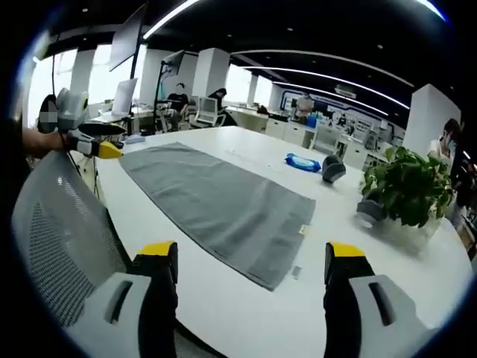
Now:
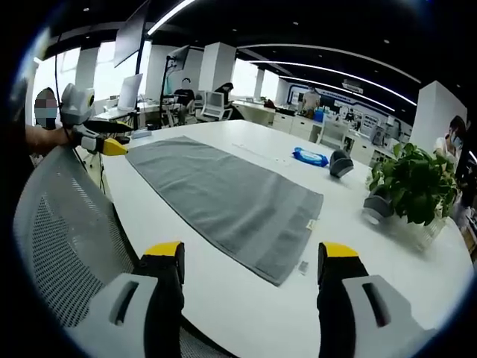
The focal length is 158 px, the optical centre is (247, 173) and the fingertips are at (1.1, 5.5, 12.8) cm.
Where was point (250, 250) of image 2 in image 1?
[242, 255]
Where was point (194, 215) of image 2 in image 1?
[186, 221]
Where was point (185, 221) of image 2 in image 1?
[178, 226]
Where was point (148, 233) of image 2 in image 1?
[141, 237]
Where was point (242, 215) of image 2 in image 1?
[234, 221]
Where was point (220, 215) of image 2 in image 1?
[212, 221]
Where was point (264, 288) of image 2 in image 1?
[257, 293]
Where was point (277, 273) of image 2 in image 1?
[270, 278]
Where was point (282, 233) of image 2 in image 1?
[275, 238]
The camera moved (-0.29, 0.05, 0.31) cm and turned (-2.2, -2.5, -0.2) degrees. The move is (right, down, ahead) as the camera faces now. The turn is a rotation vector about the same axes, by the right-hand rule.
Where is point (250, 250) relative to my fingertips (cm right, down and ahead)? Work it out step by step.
Match in image 1: (242, 255)
Lens distortion: small
Without the rotation = (242, 255) rotated by (2.2, 2.5, 0.2) degrees = (249, 247)
Parallax in y = 247 − 250 = -3 px, too small to triangulate
Estimated depth ≈ 25.9 cm
Right of the camera ≈ 0.5 cm
Down from the camera ≈ 13.7 cm
From the fingertips = (right, down, depth) − fingertips = (0.5, 13.7, 25.9) − (1.1, 5.5, 12.8) = (-0.6, 8.2, 13.1) cm
Between the fingers? no
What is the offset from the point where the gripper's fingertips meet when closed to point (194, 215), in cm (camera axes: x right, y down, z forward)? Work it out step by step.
Match in image 1: (186, 221)
Lens distortion: small
Without the rotation = (186, 221) rotated by (2.2, 2.5, 0.2) degrees = (194, 214)
Parallax in y = 214 − 215 = -1 px, too small to triangulate
Estimated depth ≈ 30.9 cm
Right of the camera ≈ -11.1 cm
Down from the camera ≈ 8.9 cm
From the fingertips = (right, down, depth) − fingertips = (-11.1, 8.9, 30.9) − (1.1, 5.5, 12.8) = (-12.2, 3.4, 18.1) cm
Between the fingers? no
